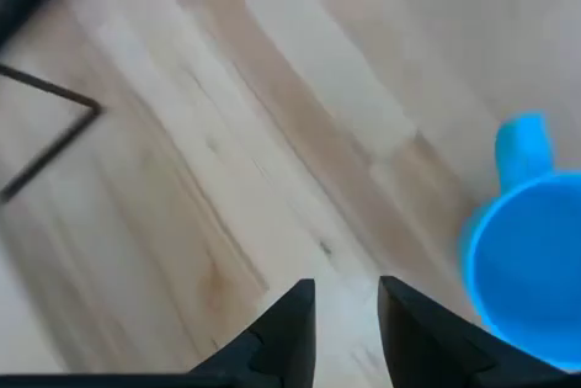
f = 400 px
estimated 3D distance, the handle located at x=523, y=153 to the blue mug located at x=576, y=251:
10 centimeters
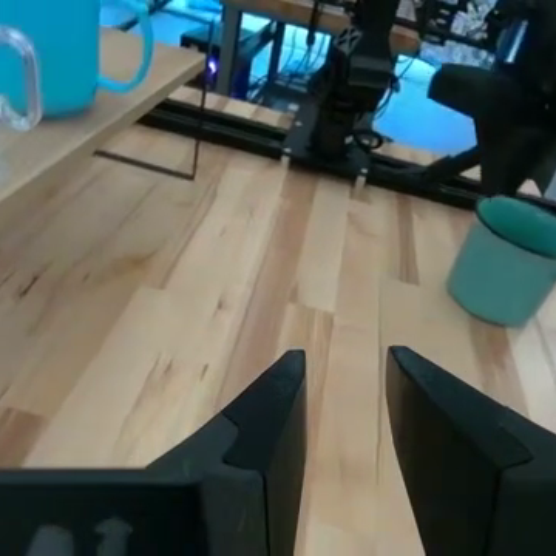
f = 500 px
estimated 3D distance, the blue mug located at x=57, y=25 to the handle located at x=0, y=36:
8 centimeters
